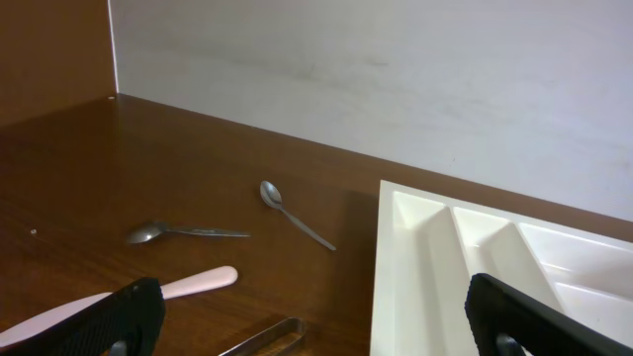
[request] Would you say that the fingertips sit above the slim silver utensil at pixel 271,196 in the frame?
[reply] no
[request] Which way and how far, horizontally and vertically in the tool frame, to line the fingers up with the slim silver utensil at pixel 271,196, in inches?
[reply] left by 2.5 inches, down by 5.6 inches
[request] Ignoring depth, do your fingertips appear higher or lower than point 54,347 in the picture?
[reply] higher
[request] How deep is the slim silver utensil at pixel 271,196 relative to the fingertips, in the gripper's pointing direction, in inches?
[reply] 12.3 inches
